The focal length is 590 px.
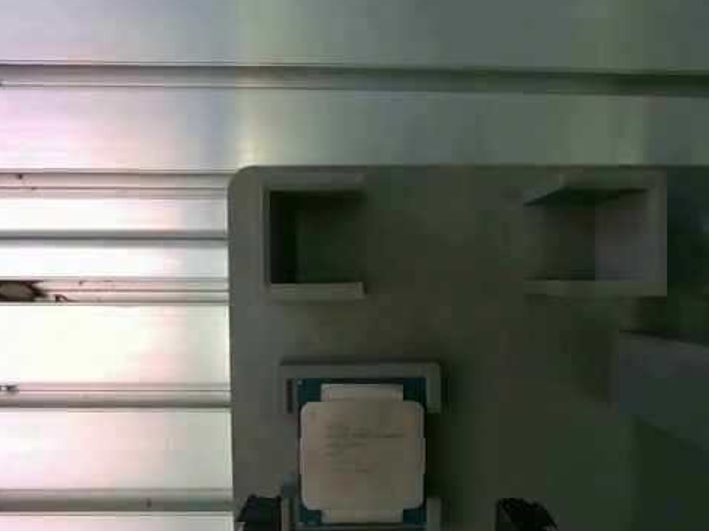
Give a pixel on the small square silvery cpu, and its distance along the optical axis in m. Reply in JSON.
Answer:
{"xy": [360, 456], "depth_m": 0.201}

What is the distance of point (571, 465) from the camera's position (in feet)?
0.718

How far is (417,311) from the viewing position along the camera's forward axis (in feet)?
0.712

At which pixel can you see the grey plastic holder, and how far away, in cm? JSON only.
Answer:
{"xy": [505, 374], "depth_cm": 21.8}

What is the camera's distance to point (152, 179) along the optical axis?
222 mm

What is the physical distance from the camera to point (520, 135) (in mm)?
224

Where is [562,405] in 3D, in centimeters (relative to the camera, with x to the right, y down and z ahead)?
(7.8, 5.2, 21.9)

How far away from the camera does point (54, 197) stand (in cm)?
22.1

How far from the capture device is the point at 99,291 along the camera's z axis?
0.730ft

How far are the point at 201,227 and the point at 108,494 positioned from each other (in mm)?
108

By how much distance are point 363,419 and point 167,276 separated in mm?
90

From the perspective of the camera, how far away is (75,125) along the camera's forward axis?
8.68 inches

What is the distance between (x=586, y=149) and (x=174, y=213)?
15.7cm

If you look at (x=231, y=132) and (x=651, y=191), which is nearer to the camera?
(x=651, y=191)

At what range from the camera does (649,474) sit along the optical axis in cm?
22.0

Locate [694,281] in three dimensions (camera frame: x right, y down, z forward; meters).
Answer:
(0.127, 0.006, 0.220)

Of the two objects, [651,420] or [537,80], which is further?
[537,80]
